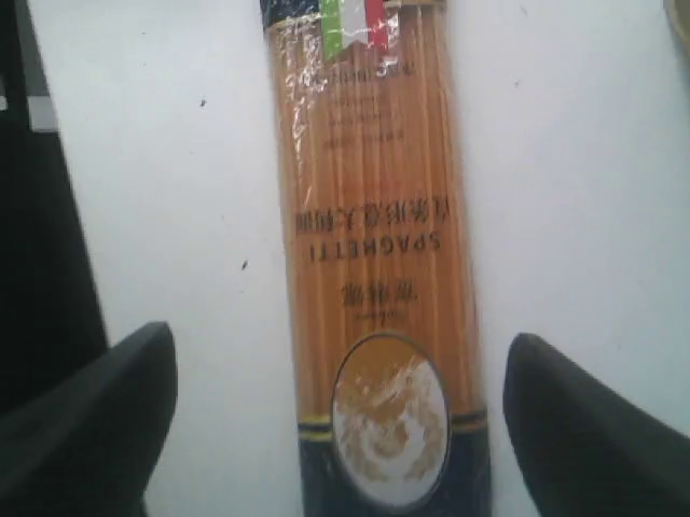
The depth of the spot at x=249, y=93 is 275 mm.
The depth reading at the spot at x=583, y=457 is 93 mm.
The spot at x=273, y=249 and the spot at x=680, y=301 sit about 200 mm from each other.
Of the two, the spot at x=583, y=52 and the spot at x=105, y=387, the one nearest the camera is the spot at x=105, y=387.
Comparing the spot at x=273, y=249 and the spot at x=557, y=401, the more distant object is the spot at x=273, y=249.
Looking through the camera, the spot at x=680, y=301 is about 258 mm away.
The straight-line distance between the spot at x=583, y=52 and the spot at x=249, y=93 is 171 mm.
